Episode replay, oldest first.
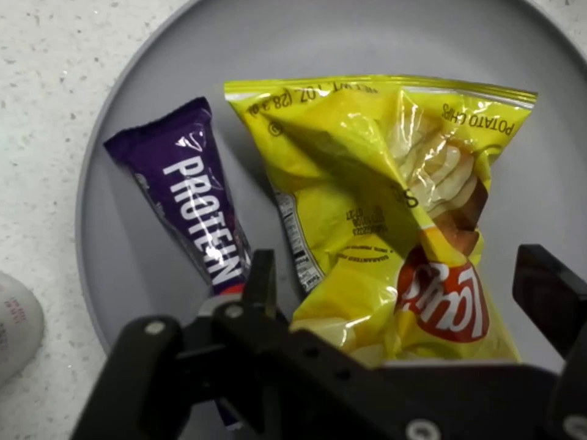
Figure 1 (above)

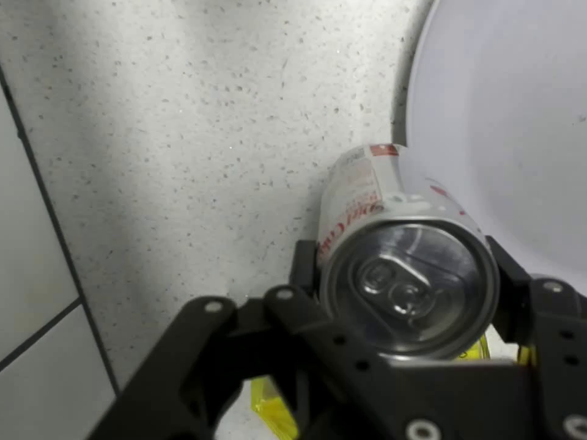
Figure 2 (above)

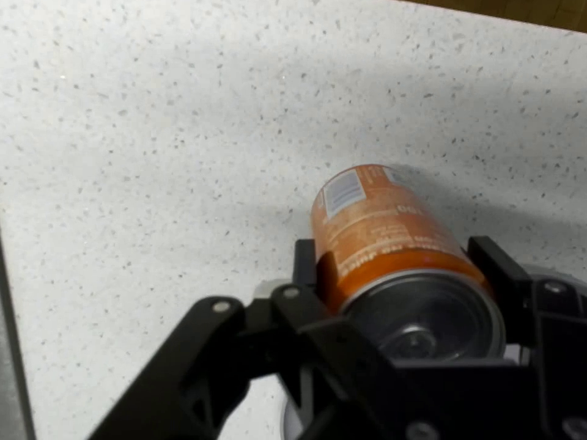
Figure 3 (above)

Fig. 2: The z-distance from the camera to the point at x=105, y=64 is 26.5 cm.
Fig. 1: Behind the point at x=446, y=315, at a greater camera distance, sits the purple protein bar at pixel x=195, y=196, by 2.7 cm.
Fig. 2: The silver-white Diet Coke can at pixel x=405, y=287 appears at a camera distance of 14.4 cm.
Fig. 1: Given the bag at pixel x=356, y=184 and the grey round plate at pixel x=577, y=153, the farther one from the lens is the grey round plate.
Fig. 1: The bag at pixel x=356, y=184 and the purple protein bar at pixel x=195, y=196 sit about 7.0 cm from each other.
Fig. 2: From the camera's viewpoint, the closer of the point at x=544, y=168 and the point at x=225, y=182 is the point at x=544, y=168.
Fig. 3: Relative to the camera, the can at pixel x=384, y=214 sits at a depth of 15.7 cm.
